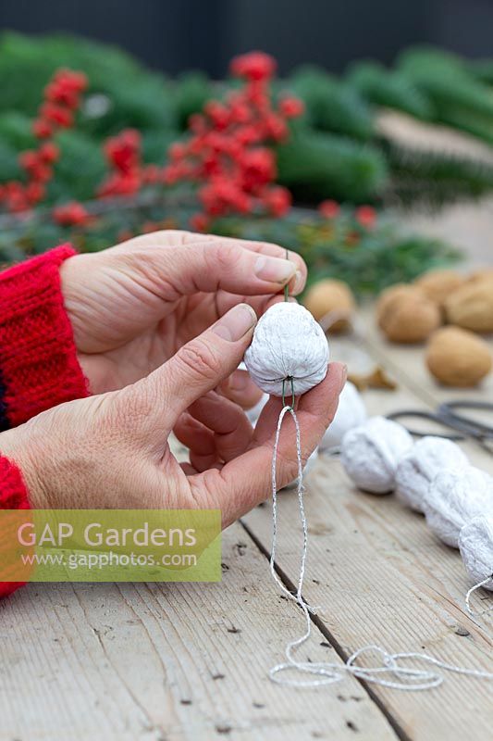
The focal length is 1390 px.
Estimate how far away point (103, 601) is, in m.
0.516
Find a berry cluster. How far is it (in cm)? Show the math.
Pixel: (237, 146)
Edge pixels: (203, 230), (266, 56)
Apparent span = √((266 - 203)² + (230 - 56)²) = 185 px
Actual span ≈ 12.6 cm
Distance = focal length × actual span / apparent span = 1390 × 12.6 / 185 = 94.7 cm
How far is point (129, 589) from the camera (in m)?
0.525
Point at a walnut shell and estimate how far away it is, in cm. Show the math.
Pixel: (407, 314)
Edge pixels: (378, 302), (438, 326)
Apparent span = √((438 - 378)² + (326 - 302)²) = 65 px
Actual span ≈ 4.0 cm
Distance = focal length × actual span / apparent span = 1390 × 4.0 / 65 = 85.5 cm
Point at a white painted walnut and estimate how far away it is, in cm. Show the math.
Pixel: (288, 350)
Edge pixels: (281, 395), (291, 303)
Apparent span = √((291 - 281)² + (395 - 303)²) = 93 px
Actual span ≈ 3.5 cm
Distance = focal length × actual span / apparent span = 1390 × 3.5 / 93 = 52.3 cm
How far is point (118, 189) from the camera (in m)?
0.937
